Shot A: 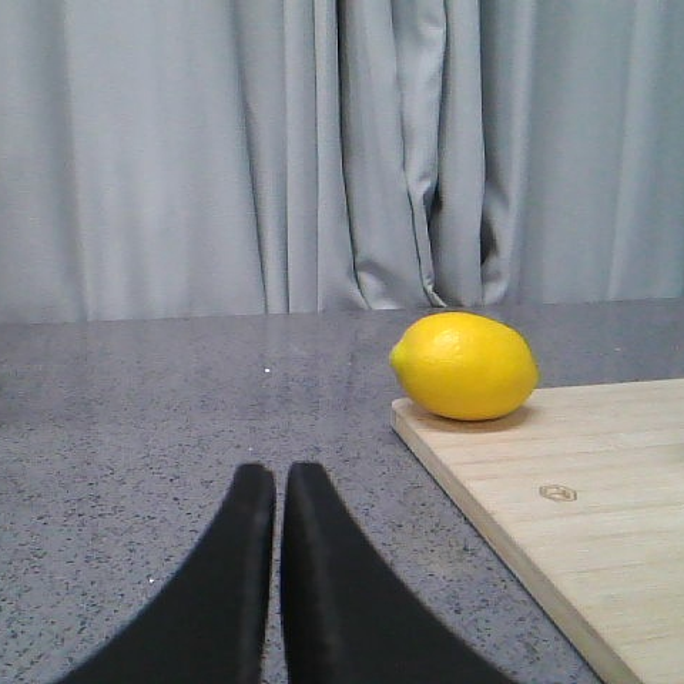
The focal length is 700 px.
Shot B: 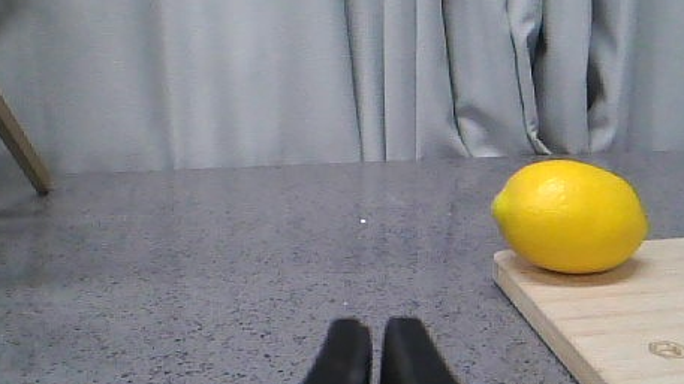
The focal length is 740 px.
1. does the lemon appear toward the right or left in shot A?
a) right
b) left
a
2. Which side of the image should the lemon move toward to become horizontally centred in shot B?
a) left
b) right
a
